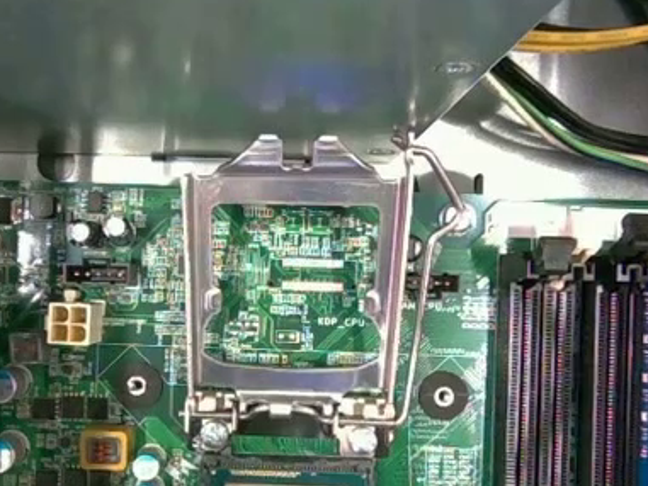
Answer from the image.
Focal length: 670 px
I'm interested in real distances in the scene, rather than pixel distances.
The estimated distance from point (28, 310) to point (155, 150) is 5.1 centimeters.
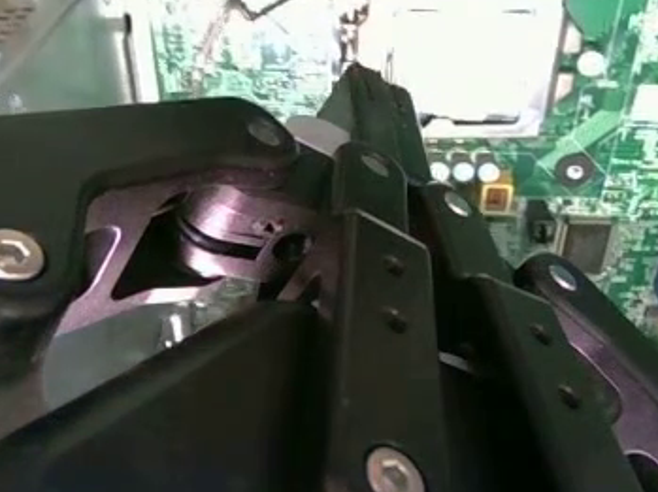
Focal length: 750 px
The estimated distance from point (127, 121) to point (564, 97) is 14.9 centimeters.
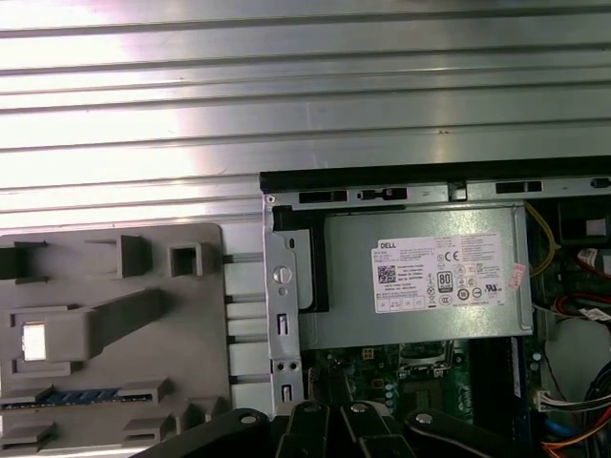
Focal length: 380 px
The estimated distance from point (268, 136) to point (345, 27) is 14.0 centimeters.
